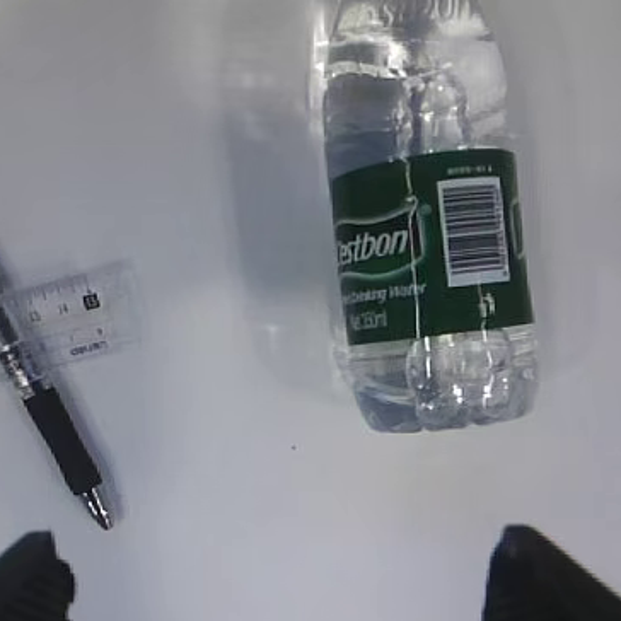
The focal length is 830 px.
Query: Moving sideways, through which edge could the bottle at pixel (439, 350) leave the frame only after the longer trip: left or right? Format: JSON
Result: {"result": "left"}
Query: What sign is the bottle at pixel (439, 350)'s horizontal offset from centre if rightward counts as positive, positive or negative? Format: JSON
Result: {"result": "positive"}
